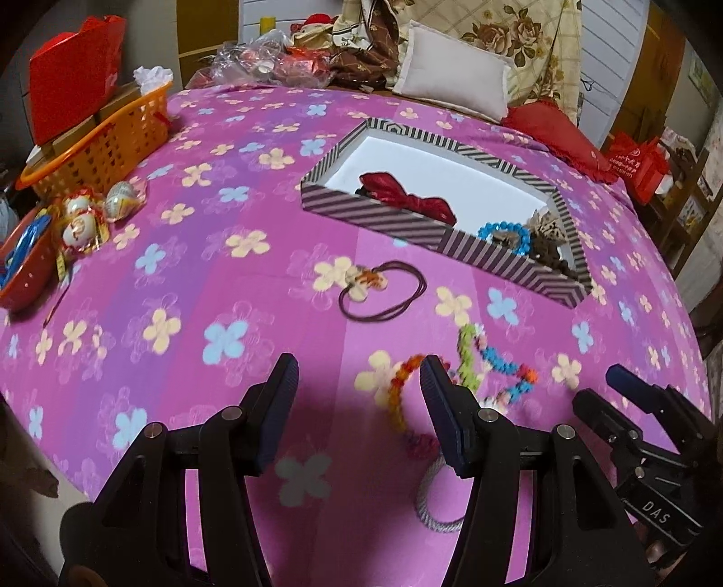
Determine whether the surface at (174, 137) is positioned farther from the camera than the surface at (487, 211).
Yes

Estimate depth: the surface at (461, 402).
Close to 8.4 centimeters.

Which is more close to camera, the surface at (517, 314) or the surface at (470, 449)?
Looks like the surface at (470, 449).

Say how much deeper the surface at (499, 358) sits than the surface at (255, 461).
By about 14.4 centimeters.

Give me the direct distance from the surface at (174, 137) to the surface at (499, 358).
About 62.0 centimeters apart.

